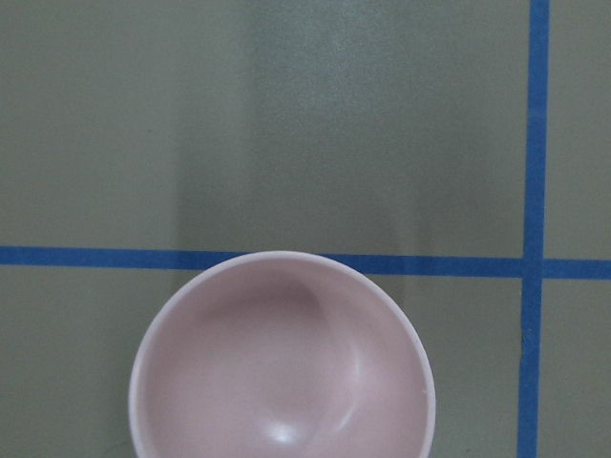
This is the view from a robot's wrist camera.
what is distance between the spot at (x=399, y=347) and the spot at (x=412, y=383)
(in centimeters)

1.5

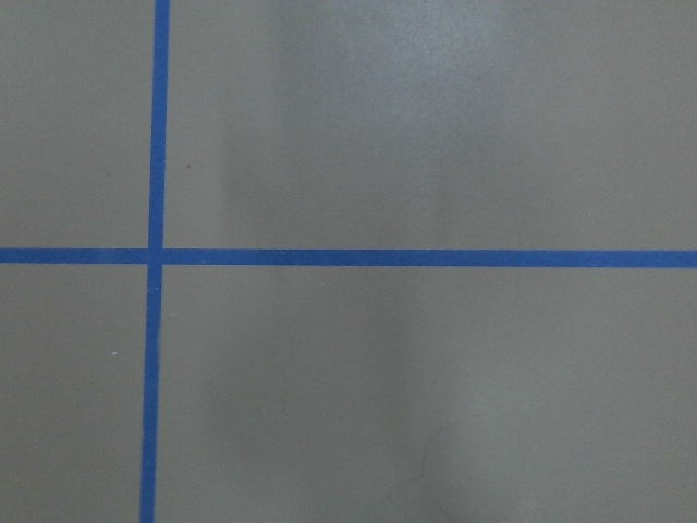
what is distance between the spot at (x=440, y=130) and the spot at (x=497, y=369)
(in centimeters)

15.0

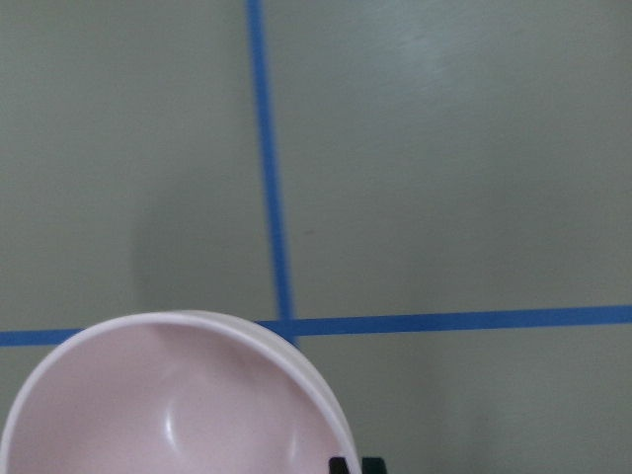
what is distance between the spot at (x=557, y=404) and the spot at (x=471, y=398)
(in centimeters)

4.6

